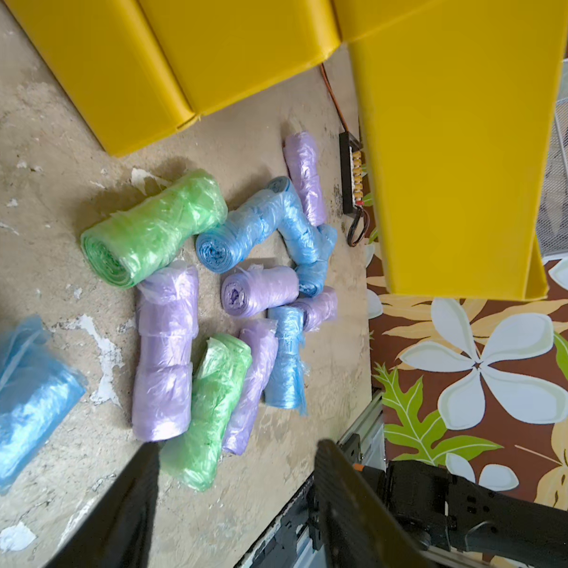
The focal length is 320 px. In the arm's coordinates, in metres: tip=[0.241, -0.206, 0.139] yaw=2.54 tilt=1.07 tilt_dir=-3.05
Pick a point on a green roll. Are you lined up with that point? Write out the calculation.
Green roll: at (133, 243)
Where the gripper would land if lowered straight down: (77, 410)
Error right in the picture ≈ 0.023 m
Error up in the picture ≈ 0.080 m
Picture right, in the arm's axes = (cos(yaw), sin(yaw)) = (cos(2.54), sin(2.54)) = (-0.824, 0.566)
Picture up, in the arm's axes = (-sin(yaw), cos(yaw)) = (-0.566, -0.824)
Move = error right × picture right + error up × picture up = 0.023 × (-0.824, 0.566) + 0.080 × (-0.566, -0.824) = (-0.064, -0.053) m
Target = tip + move = (0.241, -0.206) + (-0.064, -0.053) = (0.177, -0.259) m
Distance to move = √((-0.064)² + (-0.053)²) = 0.083 m
Lined up (within 0.02 m)? 0.083 ≥ 0.02, so no
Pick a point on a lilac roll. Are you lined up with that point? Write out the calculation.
Lilac roll: at (256, 334)
Where the gripper would land if lowered straight down: (77, 410)
Error right in the picture ≈ 0.162 m
Error up in the picture ≈ 0.029 m
Picture right, in the arm's axes = (cos(yaw), sin(yaw)) = (cos(2.54), sin(2.54)) = (-0.824, 0.566)
Picture up, in the arm's axes = (-sin(yaw), cos(yaw)) = (-0.566, -0.824)
Move = error right × picture right + error up × picture up = 0.162 × (-0.824, 0.566) + 0.029 × (-0.566, -0.824) = (-0.150, 0.068) m
Target = tip + move = (0.241, -0.206) + (-0.150, 0.068) = (0.091, -0.138) m
Distance to move = √((-0.150)² + 0.068²) = 0.165 m
Lined up (within 0.02 m)? 0.165 ≥ 0.02, so no
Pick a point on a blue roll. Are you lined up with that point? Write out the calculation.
Blue roll: at (284, 391)
Where the gripper would land if lowered straight down: (77, 410)
Error right in the picture ≈ 0.216 m
Error up in the picture ≈ -0.026 m (measured in the arm's xy plane; from this camera angle, the point appears above the landing spot)
Picture right, in the arm's axes = (cos(yaw), sin(yaw)) = (cos(2.54), sin(2.54)) = (-0.824, 0.566)
Picture up, in the arm's axes = (-sin(yaw), cos(yaw)) = (-0.566, -0.824)
Move = error right × picture right + error up × picture up = 0.216 × (-0.824, 0.566) + (-0.026) × (-0.566, -0.824) = (-0.163, 0.144) m
Target = tip + move = (0.241, -0.206) + (-0.163, 0.144) = (0.078, -0.062) m
Distance to move = √((-0.163)² + 0.144²) = 0.217 m
Lined up (within 0.02 m)? 0.217 ≥ 0.02, so no
